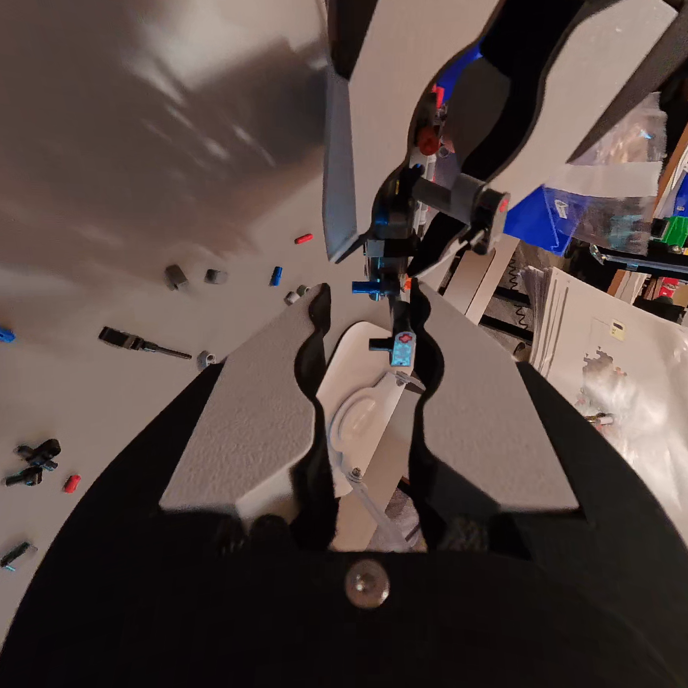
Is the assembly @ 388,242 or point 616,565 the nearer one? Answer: Weighing the assembly @ 388,242 against point 616,565 for camera distance, the nearer is point 616,565.
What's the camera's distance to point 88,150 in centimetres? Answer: In this image, the depth of point 88,150 is roughly 19.9cm.
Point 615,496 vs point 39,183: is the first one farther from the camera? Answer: no
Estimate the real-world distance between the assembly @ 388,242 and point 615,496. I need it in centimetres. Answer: Going straight from the assembly @ 388,242 to point 615,496 covers 10.5cm.
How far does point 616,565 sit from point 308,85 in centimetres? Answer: Measured in 3D, the distance from point 308,85 to point 616,565 is 30.8cm.
